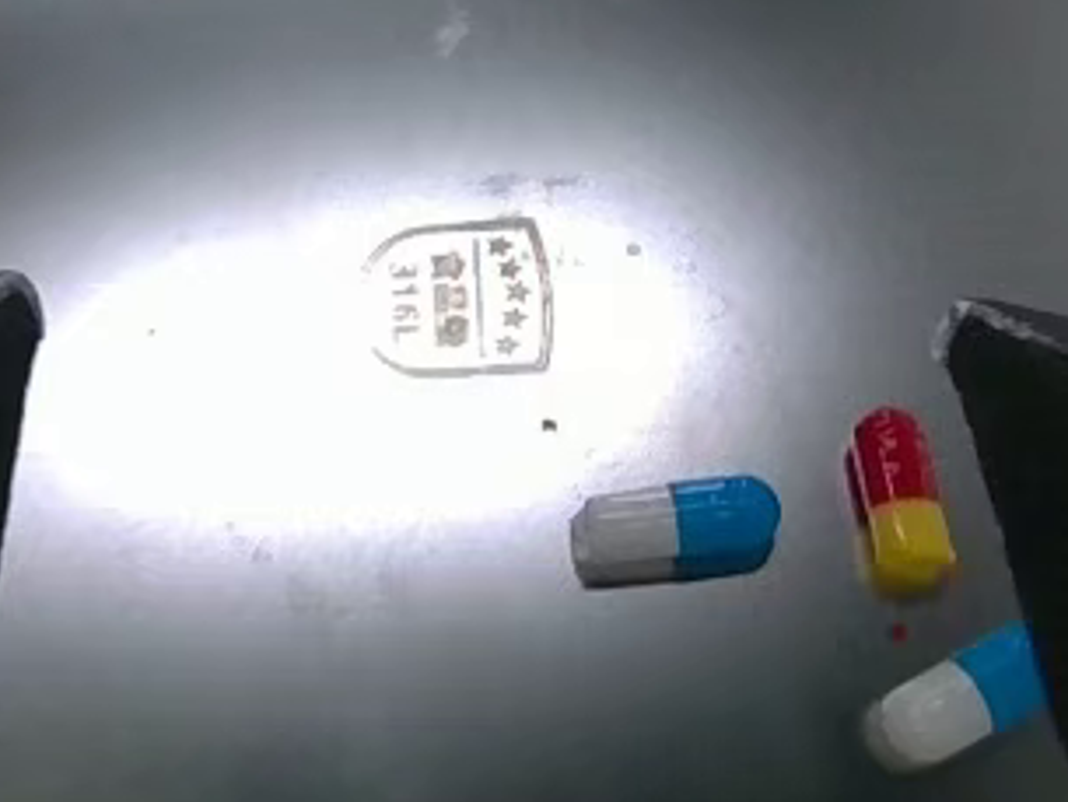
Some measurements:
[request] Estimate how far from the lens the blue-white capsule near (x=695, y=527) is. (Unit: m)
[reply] It's roughly 0.146 metres from the lens.
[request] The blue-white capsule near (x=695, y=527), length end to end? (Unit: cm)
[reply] Looks like 2.2 centimetres.
